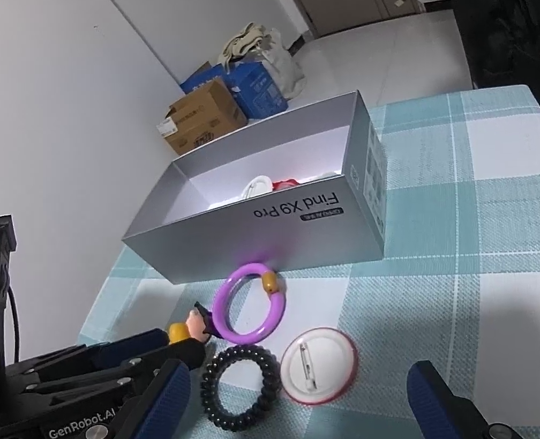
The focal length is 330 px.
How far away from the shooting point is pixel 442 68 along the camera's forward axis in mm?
1149

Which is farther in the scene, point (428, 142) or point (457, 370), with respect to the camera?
point (428, 142)

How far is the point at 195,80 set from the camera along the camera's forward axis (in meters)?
1.316

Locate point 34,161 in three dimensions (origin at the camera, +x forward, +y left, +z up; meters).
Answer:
(0.845, 0.745, 0.217)

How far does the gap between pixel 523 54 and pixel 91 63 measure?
1258 mm

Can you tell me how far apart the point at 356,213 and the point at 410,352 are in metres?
0.072

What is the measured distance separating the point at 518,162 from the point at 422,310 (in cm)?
12.4

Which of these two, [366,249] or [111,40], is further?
[111,40]

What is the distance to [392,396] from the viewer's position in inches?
4.82

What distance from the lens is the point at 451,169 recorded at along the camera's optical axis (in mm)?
197

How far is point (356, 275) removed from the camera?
180mm

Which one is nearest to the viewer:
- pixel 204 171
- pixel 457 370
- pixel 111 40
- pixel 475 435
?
pixel 475 435

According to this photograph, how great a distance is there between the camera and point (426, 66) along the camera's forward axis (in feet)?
4.007

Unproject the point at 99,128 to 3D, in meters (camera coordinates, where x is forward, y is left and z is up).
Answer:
(1.042, 0.605, 0.342)

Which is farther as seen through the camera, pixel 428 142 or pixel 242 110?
pixel 242 110

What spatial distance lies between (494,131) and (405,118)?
0.275ft

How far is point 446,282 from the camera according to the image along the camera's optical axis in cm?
14.6

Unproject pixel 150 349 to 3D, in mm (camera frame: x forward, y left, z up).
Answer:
(209, 86, -87)

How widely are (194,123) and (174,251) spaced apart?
3.327 ft

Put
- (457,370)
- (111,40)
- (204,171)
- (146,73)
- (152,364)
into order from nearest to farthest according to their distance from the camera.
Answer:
(457,370)
(152,364)
(204,171)
(111,40)
(146,73)

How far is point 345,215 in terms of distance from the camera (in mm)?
162

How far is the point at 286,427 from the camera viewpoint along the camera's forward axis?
0.137m

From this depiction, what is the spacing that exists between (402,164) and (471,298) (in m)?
0.121
